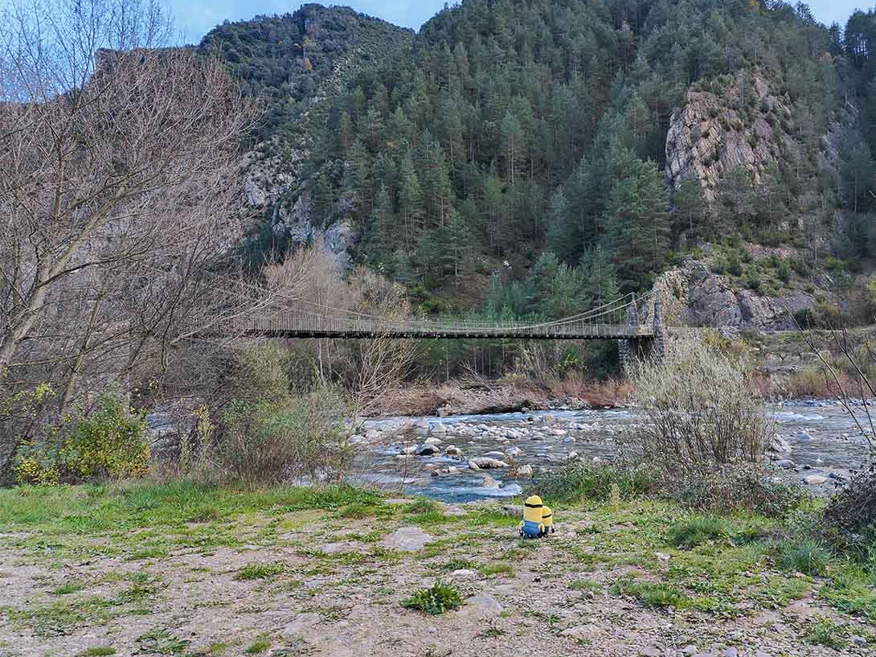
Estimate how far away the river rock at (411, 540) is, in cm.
441.4
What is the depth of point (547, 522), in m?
4.434
